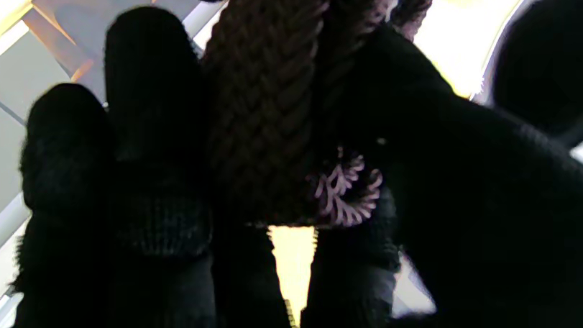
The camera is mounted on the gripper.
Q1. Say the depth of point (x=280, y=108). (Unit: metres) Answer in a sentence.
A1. Point (x=280, y=108) is at a depth of 0.079 metres.

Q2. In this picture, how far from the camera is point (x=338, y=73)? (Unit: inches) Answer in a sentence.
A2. Relative to the camera, point (x=338, y=73) sits at a depth of 3.2 inches.

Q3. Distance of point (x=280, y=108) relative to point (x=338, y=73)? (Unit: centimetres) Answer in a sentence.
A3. The vector from point (x=338, y=73) to point (x=280, y=108) has a length of 1.4 centimetres.

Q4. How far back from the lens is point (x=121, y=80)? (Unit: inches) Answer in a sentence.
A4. Point (x=121, y=80) is at a depth of 3.1 inches.

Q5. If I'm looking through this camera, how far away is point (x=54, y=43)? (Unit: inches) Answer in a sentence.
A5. Point (x=54, y=43) has a depth from the camera of 12.3 inches.

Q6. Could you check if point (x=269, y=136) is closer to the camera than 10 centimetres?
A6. Yes

